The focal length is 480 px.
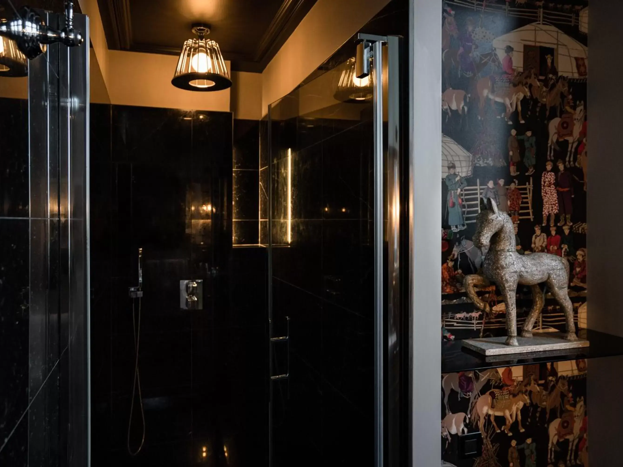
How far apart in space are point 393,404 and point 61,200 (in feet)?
3.16

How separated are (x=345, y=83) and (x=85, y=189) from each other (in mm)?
740

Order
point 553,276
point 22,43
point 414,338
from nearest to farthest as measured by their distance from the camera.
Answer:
1. point 22,43
2. point 414,338
3. point 553,276

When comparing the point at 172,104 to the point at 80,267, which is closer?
the point at 80,267

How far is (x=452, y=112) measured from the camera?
162 cm

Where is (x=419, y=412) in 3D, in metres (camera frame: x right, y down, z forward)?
(0.29, 0.48, 1.30)

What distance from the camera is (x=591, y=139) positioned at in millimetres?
1726

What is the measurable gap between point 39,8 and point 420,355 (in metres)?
1.19

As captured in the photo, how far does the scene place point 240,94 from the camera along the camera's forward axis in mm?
2845

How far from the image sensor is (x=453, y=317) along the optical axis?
1631mm

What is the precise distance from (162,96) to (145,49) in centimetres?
25

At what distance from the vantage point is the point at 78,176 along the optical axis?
1048mm

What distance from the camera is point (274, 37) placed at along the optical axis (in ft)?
7.80

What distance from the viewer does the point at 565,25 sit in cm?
172

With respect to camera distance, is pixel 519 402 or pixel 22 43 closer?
pixel 22 43

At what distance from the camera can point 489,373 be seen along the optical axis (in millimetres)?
1687

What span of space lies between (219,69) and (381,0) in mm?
1096

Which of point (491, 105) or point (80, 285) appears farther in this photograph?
point (491, 105)

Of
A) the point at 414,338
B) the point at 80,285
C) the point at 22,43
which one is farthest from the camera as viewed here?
the point at 414,338

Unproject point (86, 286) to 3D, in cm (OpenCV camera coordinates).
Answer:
(-49, 12, 106)

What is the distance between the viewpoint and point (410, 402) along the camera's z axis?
129 centimetres

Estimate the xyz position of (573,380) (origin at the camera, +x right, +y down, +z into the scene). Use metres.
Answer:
(0.97, 0.54, 1.77)

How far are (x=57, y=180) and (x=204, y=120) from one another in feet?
5.73
